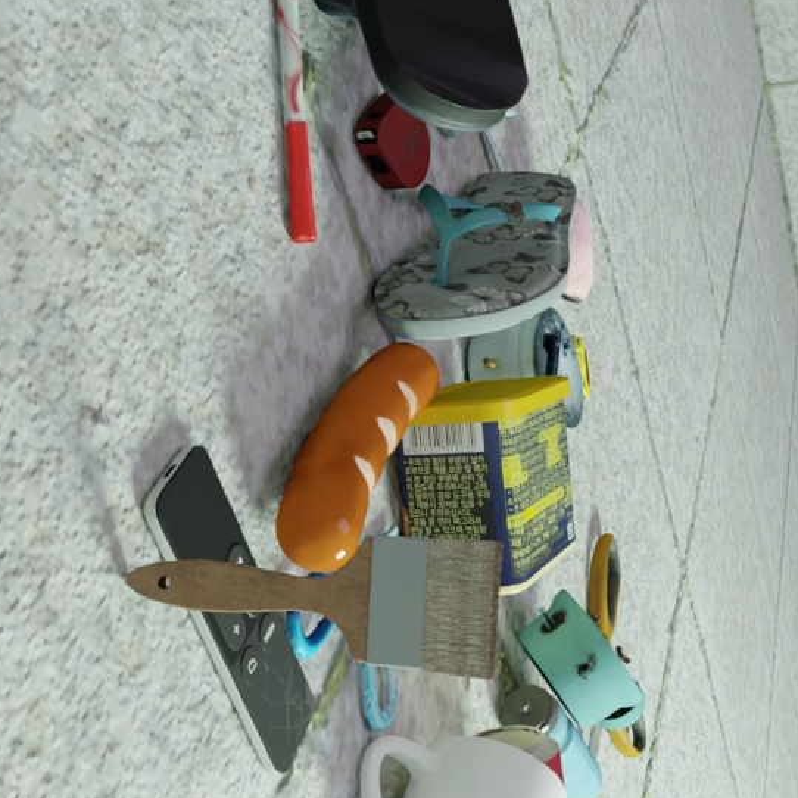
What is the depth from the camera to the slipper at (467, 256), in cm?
79.1
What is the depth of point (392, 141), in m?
0.746
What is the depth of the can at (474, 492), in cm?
77.3
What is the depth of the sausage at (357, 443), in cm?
64.2
